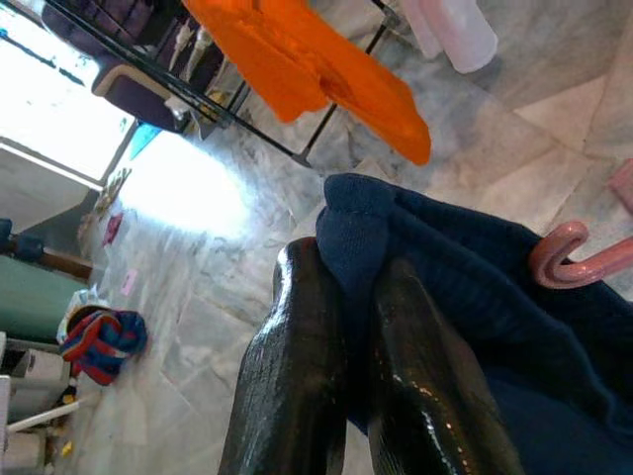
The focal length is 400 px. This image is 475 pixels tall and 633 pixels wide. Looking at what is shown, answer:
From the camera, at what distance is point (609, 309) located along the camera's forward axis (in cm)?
11.0

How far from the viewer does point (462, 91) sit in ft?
3.264

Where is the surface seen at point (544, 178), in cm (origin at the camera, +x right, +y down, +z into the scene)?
(44.6, -11.2, 78.0)

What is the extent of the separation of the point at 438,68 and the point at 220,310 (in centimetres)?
100.0

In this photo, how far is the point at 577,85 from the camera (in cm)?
81.2

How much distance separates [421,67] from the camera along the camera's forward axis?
113.0cm

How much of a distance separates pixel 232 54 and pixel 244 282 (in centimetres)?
83.3

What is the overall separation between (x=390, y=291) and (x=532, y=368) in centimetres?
6.0

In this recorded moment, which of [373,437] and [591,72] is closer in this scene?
[373,437]

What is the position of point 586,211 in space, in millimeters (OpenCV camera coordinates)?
(478, -43, 705)

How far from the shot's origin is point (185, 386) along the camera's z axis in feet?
4.267

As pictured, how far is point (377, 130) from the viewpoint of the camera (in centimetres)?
83.7

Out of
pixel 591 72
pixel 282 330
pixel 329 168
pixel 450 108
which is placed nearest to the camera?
pixel 282 330

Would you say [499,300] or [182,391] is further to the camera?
[182,391]

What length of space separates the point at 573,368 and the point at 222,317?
1.293 metres

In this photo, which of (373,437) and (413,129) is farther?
(413,129)

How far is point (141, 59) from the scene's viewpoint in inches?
45.84

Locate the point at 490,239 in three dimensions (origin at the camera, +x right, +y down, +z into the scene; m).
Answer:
(0.045, 0.001, 0.104)

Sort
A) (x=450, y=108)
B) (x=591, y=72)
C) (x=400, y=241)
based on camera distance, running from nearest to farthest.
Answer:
(x=400, y=241) < (x=591, y=72) < (x=450, y=108)

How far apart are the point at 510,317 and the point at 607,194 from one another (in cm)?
76.1

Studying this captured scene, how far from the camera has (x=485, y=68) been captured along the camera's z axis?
977 mm

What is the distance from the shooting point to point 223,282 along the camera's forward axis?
4.559ft

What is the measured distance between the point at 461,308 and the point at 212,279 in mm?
1423
